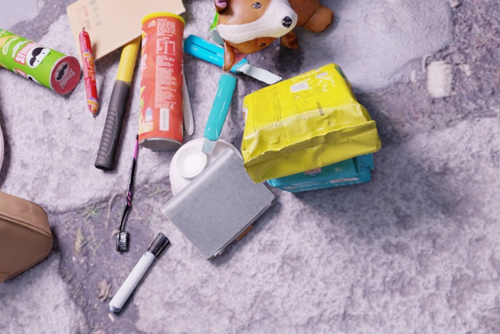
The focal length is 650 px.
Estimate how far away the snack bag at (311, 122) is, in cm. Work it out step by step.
Edges: (242, 158), (374, 120)
Physical size across the view ≈ 17.7 cm
Apparent size = √((374 − 242)² + (158 − 120)²) = 137 px
Depth = focal length × physical size / apparent size = 650 × 17.7 / 137 = 84.0 cm
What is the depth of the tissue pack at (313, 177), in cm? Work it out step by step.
Edges: (270, 186), (373, 161)
Physical size across the view ≈ 13.8 cm
Apparent size = √((373 − 270)² + (186 − 161)²) = 106 px
Depth = focal length × physical size / apparent size = 650 × 13.8 / 106 = 84.6 cm
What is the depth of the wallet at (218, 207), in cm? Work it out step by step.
Edges: (169, 219), (239, 152)
Physical size across the view ≈ 13.4 cm
Apparent size = √((239 − 169)² + (219 − 152)²) = 97 px
Depth = focal length × physical size / apparent size = 650 × 13.4 / 97 = 89.8 cm
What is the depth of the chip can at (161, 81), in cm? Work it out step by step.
Edges: (161, 12), (161, 150)
Physical size across the view ≈ 21.8 cm
Apparent size = 150 − 12 = 138 px
Depth = focal length × physical size / apparent size = 650 × 21.8 / 138 = 102.7 cm
